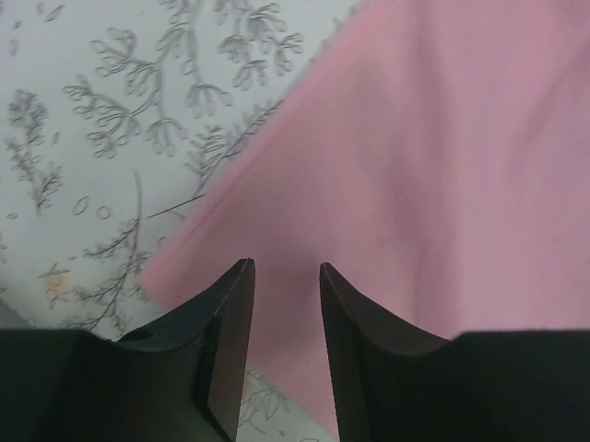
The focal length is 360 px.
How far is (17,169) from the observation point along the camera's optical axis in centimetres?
16.4

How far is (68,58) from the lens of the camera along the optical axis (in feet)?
0.48

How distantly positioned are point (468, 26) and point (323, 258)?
0.340 ft

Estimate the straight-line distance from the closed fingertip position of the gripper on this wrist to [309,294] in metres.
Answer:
0.02

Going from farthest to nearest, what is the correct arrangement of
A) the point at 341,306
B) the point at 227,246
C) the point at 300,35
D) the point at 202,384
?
the point at 227,246 > the point at 300,35 > the point at 341,306 > the point at 202,384

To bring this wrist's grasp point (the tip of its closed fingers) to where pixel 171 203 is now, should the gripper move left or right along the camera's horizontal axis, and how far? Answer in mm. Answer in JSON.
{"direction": "left", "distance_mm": 50}

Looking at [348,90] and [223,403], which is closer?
[223,403]

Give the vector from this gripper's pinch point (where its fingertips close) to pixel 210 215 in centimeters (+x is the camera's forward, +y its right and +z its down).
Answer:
(1.0, -3.2, -2.2)

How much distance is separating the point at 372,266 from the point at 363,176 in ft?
0.13

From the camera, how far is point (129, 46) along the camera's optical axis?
143mm

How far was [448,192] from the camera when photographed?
14.5 cm

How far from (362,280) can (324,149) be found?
0.06 metres

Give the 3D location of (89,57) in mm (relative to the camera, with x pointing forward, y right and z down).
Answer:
(146, -81, -68)

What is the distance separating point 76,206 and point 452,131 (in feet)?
0.54

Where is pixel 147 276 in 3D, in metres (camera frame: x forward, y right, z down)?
(0.171, -0.066, 0.025)

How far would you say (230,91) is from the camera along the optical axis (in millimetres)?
144

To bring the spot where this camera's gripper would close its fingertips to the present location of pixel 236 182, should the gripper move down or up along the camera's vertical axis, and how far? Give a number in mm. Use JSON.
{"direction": "up", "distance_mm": 36}

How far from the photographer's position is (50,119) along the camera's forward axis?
15.5 cm

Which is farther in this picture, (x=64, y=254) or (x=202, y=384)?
(x=64, y=254)

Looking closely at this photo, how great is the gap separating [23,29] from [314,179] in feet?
0.44

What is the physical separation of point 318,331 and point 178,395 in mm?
120

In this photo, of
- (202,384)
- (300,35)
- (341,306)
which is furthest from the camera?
(300,35)

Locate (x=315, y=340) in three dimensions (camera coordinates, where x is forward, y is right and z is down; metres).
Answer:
(0.170, 0.013, 0.055)

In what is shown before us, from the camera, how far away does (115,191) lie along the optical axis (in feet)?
0.53

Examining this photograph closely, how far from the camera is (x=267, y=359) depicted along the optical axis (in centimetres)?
17.6

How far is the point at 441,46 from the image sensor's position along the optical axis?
0.13 metres

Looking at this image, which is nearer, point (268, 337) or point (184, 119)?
point (184, 119)
